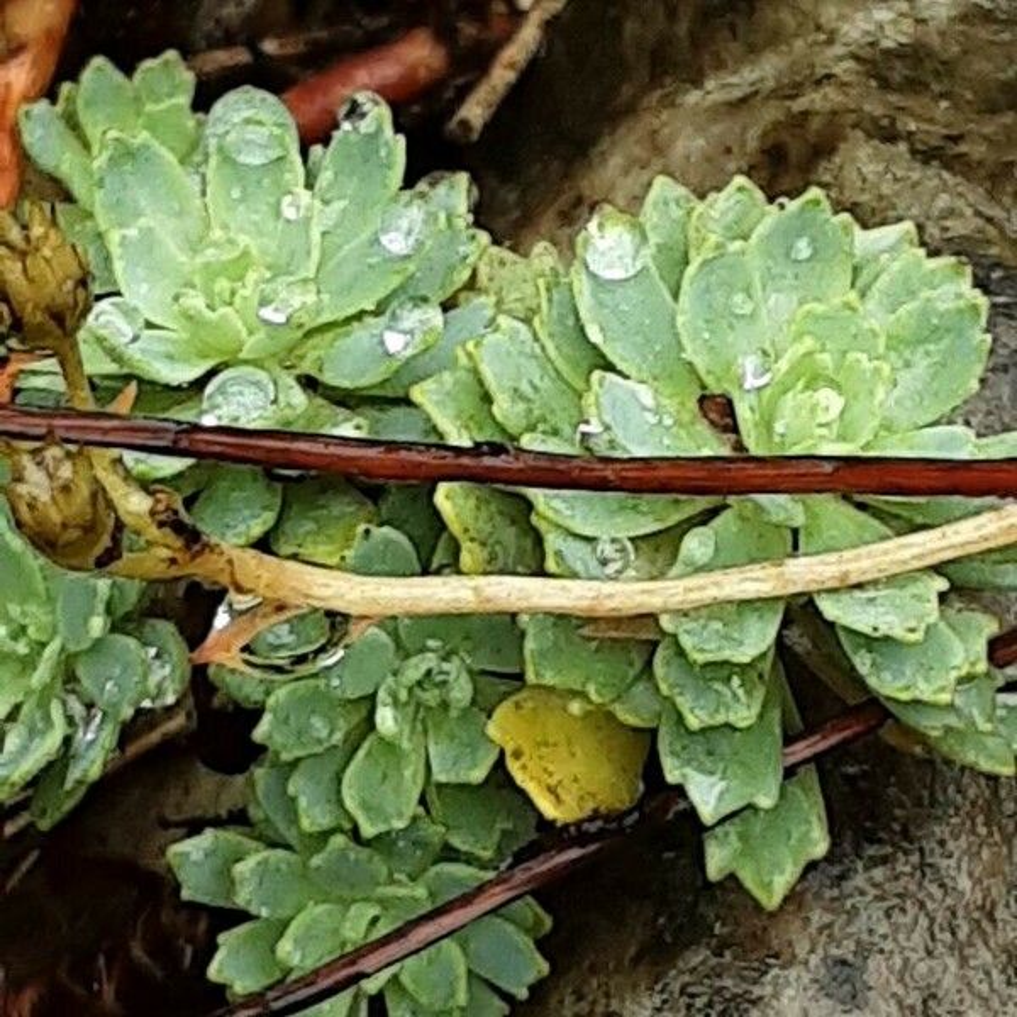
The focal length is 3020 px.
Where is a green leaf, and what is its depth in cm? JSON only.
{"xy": [629, 302], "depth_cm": 18.0}
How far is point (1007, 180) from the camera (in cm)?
21.1
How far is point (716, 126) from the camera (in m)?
0.22
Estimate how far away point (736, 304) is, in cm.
17.8
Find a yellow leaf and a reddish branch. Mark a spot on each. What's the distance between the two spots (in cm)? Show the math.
Yellow leaf: pixel (568, 753), depth ~ 18.1 cm
Reddish branch: pixel (370, 75), depth ~ 23.2 cm
Offset in the image plane ~ 5.0 cm
Depth offset = 23.2 - 18.1 = 5.1 cm
Distance = sqrt(offset in the image plane**2 + depth offset**2) = sqrt(5.0**2 + 5.1**2) = 7.1 cm
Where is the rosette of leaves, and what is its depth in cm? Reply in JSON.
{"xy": [253, 251], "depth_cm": 18.5}
